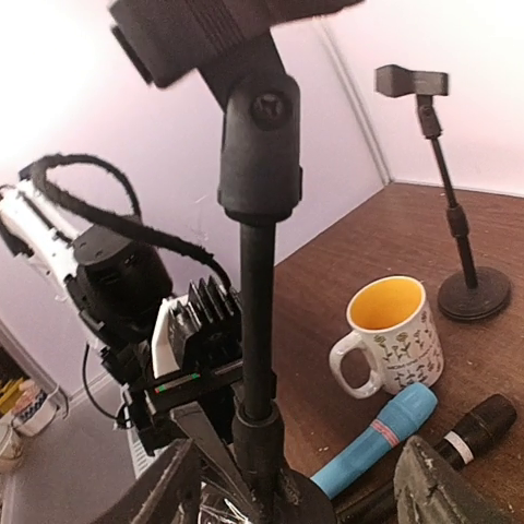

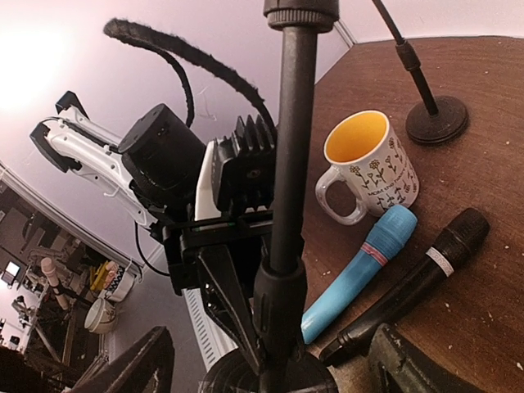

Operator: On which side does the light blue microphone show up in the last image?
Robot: Right
